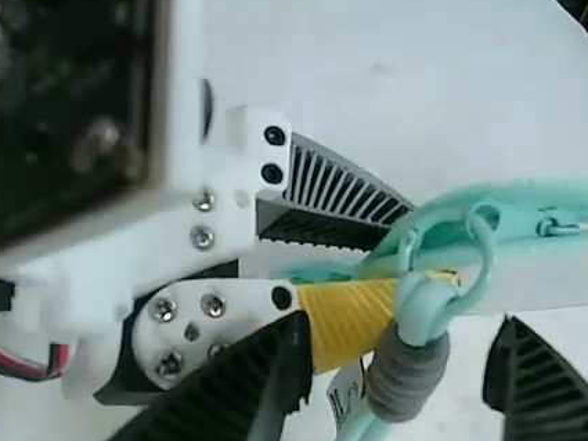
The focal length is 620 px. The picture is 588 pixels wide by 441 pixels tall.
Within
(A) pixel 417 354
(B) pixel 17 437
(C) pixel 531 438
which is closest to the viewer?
(C) pixel 531 438

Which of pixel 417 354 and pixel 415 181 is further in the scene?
pixel 415 181

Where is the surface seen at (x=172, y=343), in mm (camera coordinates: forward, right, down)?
(136, -26, 26)

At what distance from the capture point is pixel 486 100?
44.5 centimetres

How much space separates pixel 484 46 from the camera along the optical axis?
1.568 feet

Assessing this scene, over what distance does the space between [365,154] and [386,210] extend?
0.211 metres

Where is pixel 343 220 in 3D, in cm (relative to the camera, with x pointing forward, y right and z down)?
(18.3, 1.5, 0.0)

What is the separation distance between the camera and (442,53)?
0.463 metres

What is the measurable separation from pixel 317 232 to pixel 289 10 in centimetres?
31.4

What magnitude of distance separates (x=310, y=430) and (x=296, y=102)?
21.1cm

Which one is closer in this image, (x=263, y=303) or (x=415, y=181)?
(x=263, y=303)

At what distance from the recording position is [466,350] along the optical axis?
1.089ft

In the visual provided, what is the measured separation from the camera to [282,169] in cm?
16.8

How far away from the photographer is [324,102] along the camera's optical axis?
1.359 feet

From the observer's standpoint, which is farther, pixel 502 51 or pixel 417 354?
pixel 502 51

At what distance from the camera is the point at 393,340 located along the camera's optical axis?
137 millimetres

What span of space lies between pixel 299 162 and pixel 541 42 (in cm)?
39.6

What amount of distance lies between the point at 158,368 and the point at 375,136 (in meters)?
0.297

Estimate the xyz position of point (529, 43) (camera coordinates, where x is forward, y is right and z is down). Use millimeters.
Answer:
(489, 188, -142)

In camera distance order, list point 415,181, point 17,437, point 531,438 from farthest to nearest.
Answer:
point 415,181
point 17,437
point 531,438

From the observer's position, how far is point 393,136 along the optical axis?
1.344 ft

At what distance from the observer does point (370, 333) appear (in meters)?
0.161

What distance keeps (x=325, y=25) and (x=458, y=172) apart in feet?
0.486
